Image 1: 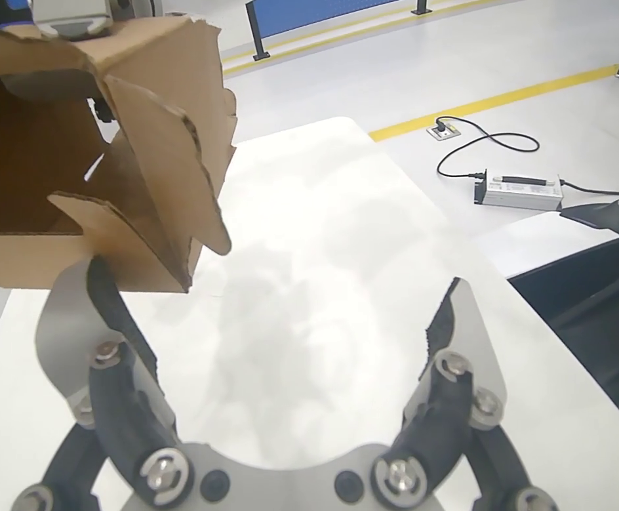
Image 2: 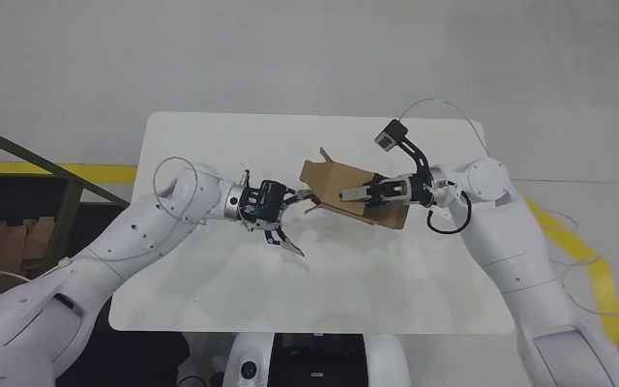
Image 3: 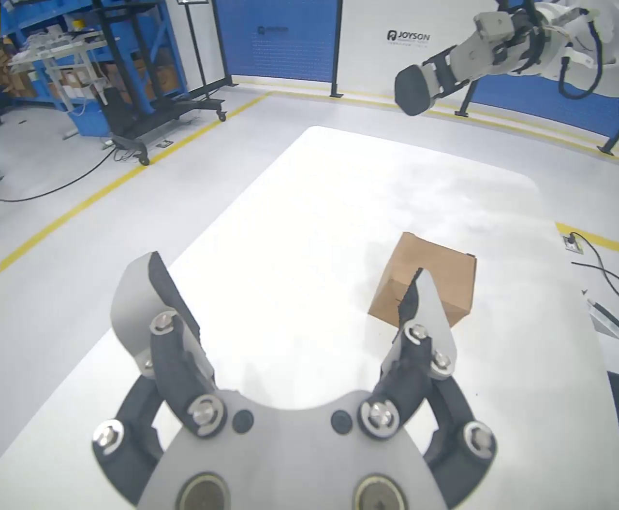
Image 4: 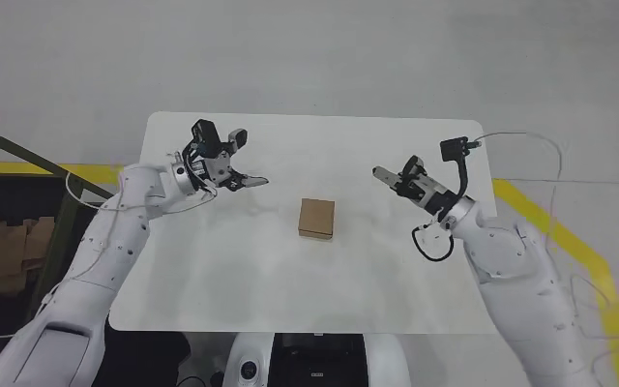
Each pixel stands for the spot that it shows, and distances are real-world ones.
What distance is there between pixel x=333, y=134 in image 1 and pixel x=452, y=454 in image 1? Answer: I get 573 mm.
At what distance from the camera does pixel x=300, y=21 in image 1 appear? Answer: About 2626 mm from the camera.
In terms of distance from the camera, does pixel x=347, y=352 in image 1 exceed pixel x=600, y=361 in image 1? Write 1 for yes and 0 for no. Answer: 0
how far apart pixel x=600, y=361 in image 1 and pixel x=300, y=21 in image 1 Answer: Roughly 3047 mm in a straight line.
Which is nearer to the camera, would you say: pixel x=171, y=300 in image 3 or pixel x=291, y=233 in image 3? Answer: The nearer one is pixel x=171, y=300 in image 3.
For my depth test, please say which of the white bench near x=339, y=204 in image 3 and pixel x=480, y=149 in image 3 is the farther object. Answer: My answer is pixel x=480, y=149 in image 3.
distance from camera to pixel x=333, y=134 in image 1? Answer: Maybe 574 mm.
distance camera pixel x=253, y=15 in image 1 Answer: Somewhere near 2462 mm.
